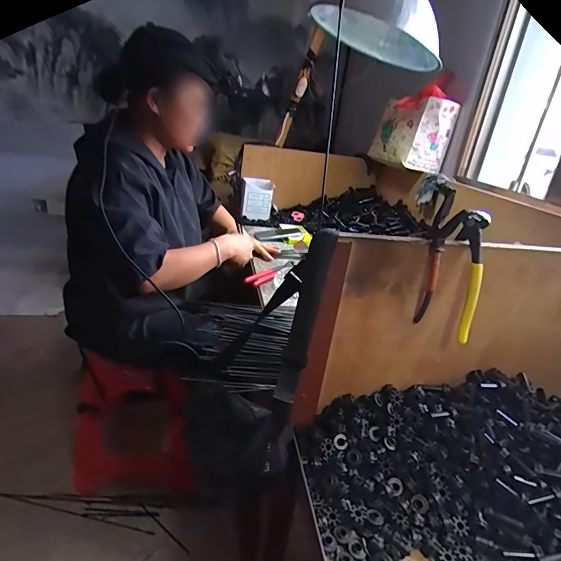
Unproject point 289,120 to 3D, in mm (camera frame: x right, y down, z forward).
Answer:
(40, -676, 1584)

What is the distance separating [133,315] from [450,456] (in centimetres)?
81.6

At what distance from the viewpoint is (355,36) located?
1.097 meters

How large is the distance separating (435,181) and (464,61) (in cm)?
42.7

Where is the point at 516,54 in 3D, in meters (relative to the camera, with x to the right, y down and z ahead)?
(0.769, -0.737, 1.222)

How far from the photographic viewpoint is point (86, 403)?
45.38 inches

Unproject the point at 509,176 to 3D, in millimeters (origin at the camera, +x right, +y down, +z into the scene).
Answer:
(831, -379, 1363)

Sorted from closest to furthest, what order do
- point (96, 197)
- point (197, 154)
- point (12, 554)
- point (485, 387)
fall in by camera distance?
point (485, 387), point (96, 197), point (12, 554), point (197, 154)

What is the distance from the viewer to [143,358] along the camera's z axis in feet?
3.518

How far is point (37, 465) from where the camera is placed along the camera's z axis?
171.7cm

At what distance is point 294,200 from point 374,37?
762 mm

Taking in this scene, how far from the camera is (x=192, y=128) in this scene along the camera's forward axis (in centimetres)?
99.0

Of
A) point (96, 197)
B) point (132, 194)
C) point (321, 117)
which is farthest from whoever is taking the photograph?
point (321, 117)

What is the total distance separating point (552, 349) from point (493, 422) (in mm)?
190

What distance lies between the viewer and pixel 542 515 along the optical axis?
0.419 metres

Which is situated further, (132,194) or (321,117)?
(321,117)

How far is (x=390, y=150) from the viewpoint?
1.462 m

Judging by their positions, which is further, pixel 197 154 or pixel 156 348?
pixel 197 154

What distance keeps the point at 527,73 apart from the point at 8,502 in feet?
7.162

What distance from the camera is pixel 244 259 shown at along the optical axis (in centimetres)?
98.4

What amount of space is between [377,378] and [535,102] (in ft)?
4.150

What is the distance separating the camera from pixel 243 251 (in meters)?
0.975
